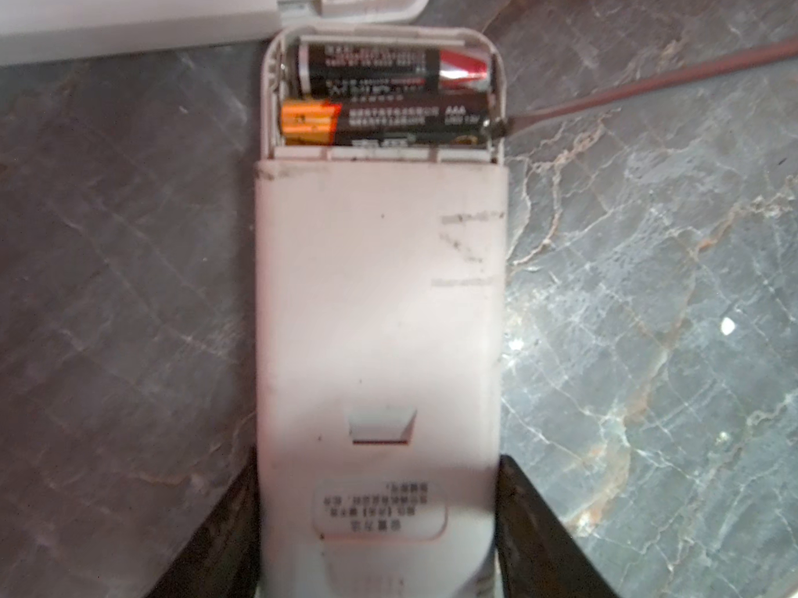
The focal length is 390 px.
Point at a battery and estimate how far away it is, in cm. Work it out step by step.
Location: (343, 70)
Edge pixels: (296, 68), (490, 76)
Apparent size = √((490 − 296)² + (76 − 68)²) = 194 px
True size ≈ 4.2 cm
Distance from the camera = focal length × true size ÷ apparent size = 390 × 4.2 ÷ 194 = 8.4 cm
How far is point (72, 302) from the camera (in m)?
0.091
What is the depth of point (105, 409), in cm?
9.3
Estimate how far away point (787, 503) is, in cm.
12.1
